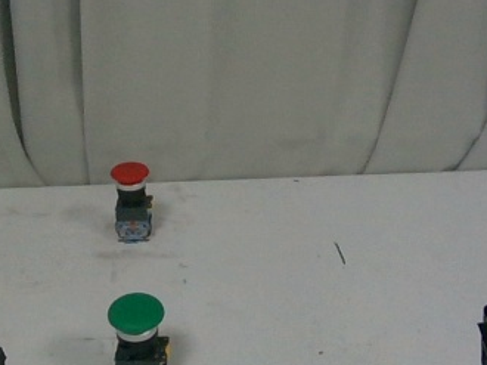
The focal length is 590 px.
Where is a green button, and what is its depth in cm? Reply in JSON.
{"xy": [136, 314], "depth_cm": 39.2}
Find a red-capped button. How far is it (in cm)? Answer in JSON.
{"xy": [126, 173], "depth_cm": 57.8}
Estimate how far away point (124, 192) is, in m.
0.58
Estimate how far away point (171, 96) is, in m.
0.64
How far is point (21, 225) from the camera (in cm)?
64.2
